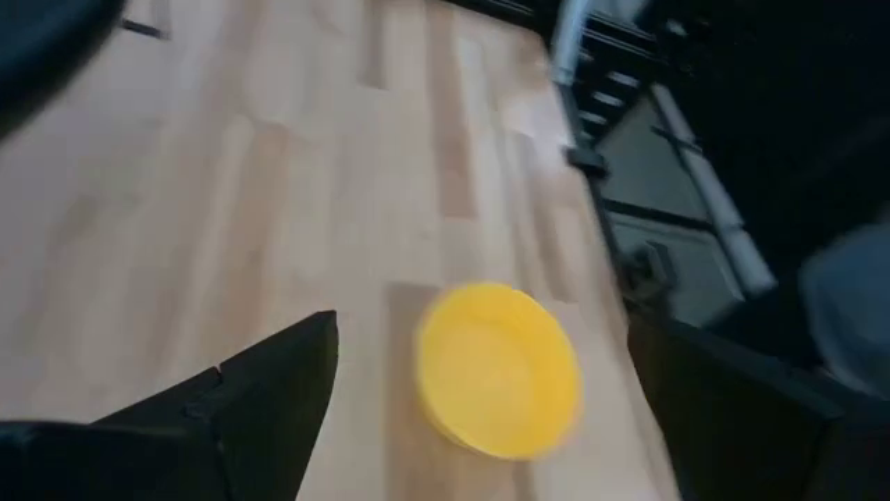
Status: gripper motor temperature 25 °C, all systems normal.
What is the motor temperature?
25 °C
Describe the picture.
A round yellow bowl sits on a light wooden table between two black gripper fingers, with a dark area and metal framing beyond the table's edge.
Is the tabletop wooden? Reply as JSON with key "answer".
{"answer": "yes"}
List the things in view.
yellow bowl, wooden table, black gripper fingers, metal frame
Give me the fingertip distance to the bowl at [499, 368].
~0.242 m
